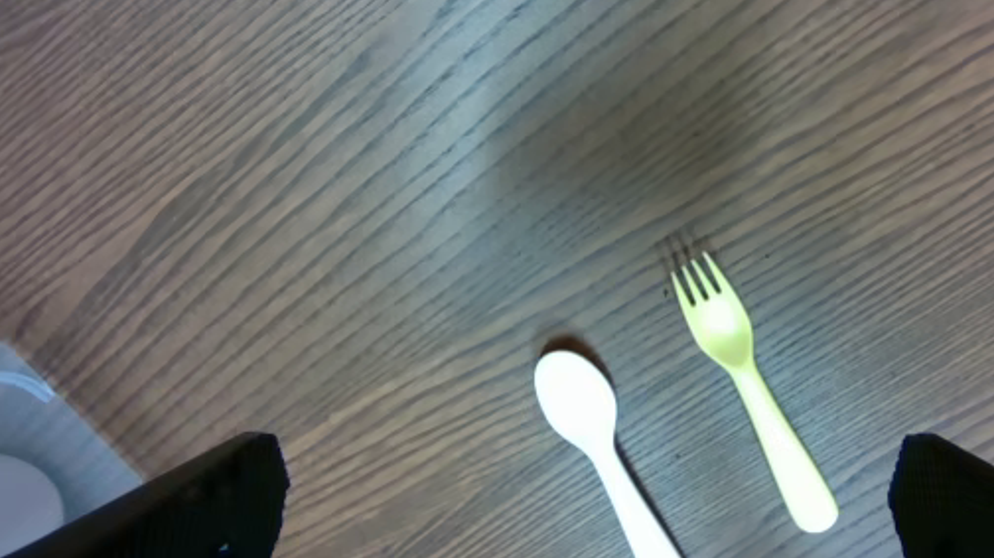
[INFO] measured fingertip distance to the yellow utensil at [712, 308]: 20 centimetres
[INFO] fingers to the white spoon at [572, 387] forward along the tool axis: 16 centimetres
